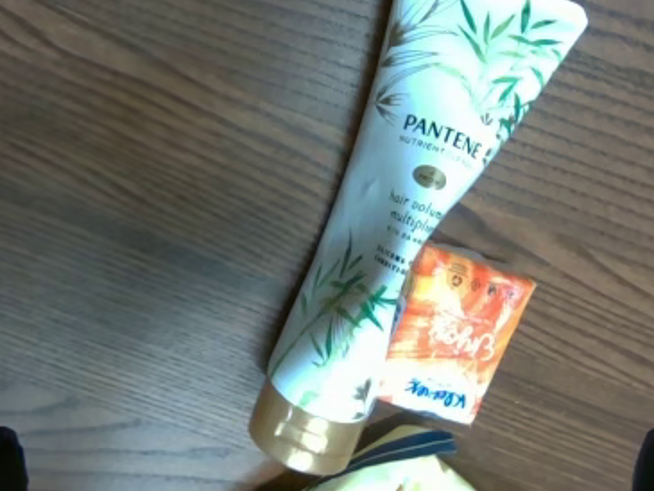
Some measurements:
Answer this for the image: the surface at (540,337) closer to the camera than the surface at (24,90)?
nope
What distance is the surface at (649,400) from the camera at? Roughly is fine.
about 31 cm
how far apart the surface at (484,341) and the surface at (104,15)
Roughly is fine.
about 20 cm
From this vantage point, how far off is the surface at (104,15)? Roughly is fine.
about 23 cm
